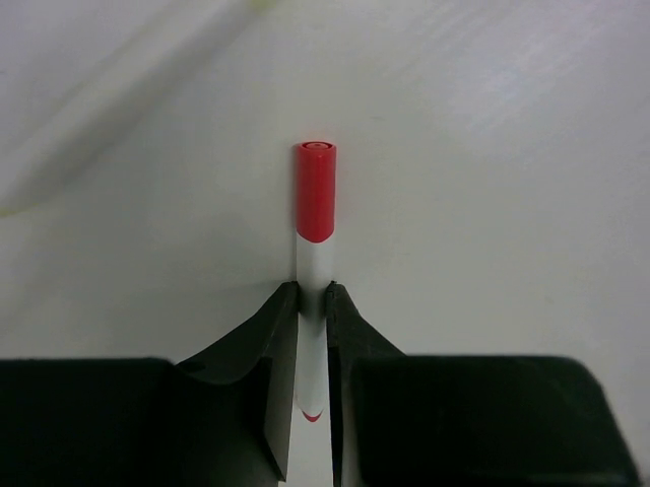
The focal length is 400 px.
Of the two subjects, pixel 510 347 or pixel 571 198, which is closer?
pixel 571 198

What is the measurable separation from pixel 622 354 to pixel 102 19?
259 mm

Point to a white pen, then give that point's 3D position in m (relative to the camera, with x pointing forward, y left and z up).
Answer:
(313, 266), at (0.139, 0.005, -0.008)

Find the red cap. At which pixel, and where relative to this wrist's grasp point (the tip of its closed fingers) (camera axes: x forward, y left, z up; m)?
(316, 193), offset (-0.025, -0.003, 0.034)

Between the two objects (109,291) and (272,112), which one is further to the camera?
(109,291)

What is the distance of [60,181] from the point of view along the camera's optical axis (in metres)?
0.12

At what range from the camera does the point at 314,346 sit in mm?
156

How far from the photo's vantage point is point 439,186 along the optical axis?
13.9 cm

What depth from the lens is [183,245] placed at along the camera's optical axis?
0.441ft

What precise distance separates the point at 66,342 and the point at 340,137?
125 mm

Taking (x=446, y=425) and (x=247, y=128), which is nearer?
(x=446, y=425)

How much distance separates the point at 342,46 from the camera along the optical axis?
0.11 m

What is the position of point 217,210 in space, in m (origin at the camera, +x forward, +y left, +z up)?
(0.130, 0.036, 0.011)

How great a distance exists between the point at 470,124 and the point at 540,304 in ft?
0.31

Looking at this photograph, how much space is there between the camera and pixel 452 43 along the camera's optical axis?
0.382 feet

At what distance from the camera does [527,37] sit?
0.12 meters

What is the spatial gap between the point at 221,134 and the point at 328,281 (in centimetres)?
6.3

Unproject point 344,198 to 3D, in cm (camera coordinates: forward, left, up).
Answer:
(13.5, -0.5, 1.5)

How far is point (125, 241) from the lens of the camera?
0.429 ft
